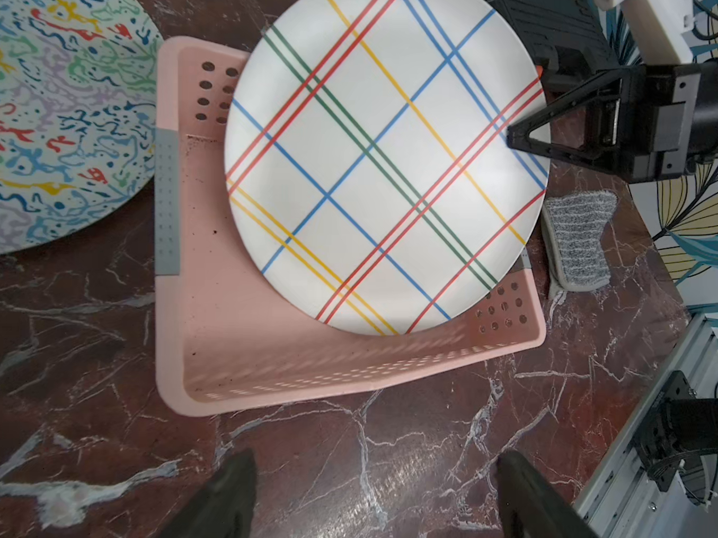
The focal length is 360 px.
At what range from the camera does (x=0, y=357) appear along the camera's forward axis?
0.686ft

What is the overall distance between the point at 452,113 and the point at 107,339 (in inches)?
10.95

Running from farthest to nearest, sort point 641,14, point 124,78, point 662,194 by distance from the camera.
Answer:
point 662,194, point 124,78, point 641,14

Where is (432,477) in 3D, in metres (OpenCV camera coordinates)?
(0.064, 0.171, 0.310)

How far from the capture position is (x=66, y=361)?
0.22 m

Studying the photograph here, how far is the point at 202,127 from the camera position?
277 millimetres

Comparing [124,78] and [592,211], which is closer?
[124,78]

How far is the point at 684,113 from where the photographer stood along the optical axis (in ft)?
0.70

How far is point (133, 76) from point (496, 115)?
282 millimetres

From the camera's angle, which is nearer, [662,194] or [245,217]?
[245,217]

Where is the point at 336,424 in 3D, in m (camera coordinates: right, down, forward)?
(-0.017, 0.115, 0.285)

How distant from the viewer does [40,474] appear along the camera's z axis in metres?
0.20

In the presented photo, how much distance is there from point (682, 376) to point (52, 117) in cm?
82.6

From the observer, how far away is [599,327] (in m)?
0.50

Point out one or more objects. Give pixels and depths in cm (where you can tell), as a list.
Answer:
- pink basket (307, 383)
- grey cloth (580, 240): 47.7 cm

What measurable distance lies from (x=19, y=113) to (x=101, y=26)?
0.09 metres

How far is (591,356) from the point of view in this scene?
1.540ft

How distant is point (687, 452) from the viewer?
0.46m
